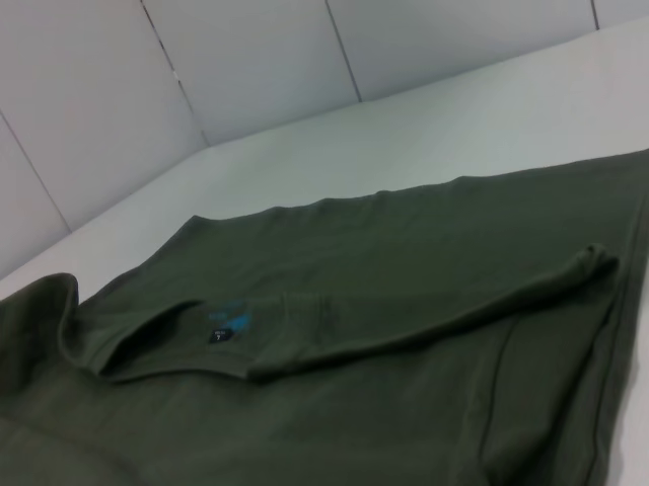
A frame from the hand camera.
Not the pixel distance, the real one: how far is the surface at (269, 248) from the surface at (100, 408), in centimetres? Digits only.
23.0
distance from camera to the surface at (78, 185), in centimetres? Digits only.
108.1
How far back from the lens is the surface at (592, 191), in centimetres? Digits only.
44.9
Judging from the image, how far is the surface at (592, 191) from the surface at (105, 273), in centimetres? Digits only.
54.8
